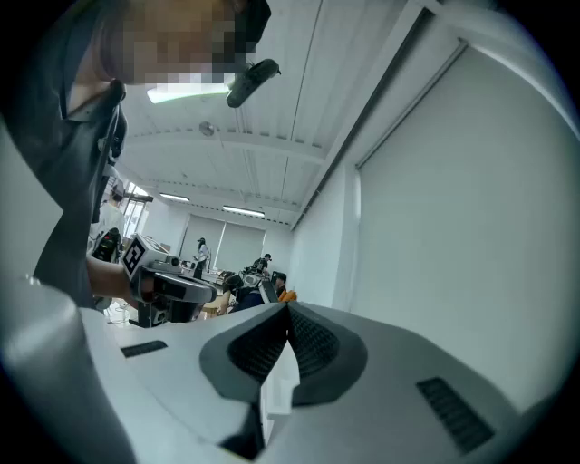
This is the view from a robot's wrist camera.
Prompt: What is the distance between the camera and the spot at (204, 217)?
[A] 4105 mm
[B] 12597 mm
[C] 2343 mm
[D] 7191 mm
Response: A

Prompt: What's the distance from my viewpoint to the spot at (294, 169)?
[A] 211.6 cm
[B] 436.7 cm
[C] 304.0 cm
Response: A

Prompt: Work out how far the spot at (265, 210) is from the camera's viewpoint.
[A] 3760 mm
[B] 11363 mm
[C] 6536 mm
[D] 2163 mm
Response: A

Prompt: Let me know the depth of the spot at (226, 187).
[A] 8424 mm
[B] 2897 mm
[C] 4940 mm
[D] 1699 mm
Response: B

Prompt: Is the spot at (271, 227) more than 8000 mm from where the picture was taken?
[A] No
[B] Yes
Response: A

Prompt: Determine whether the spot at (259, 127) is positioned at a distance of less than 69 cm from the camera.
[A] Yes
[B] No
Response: B

